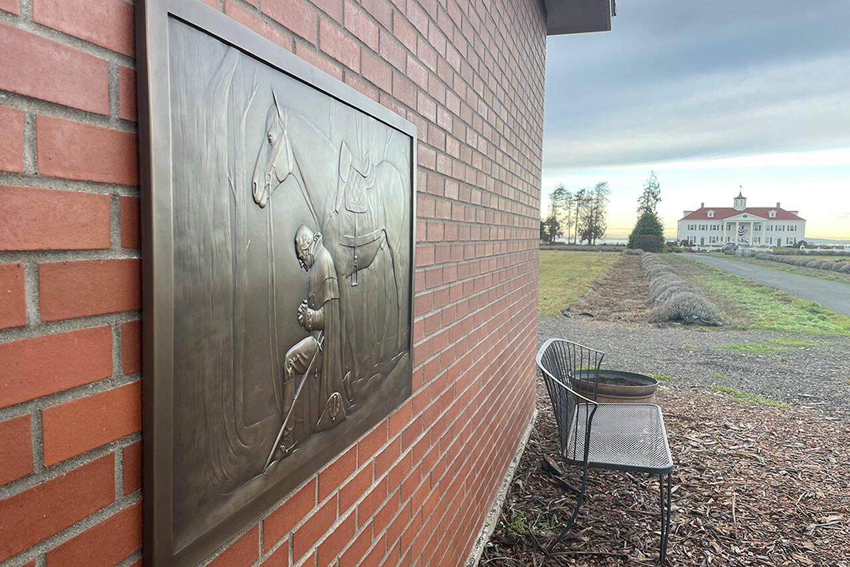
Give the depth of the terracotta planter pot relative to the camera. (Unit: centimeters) Estimated at 336.6 cm.
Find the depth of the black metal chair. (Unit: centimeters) 293.6 cm, roughly.
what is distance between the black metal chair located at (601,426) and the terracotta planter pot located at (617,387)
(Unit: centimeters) Roughly 49.3 cm.
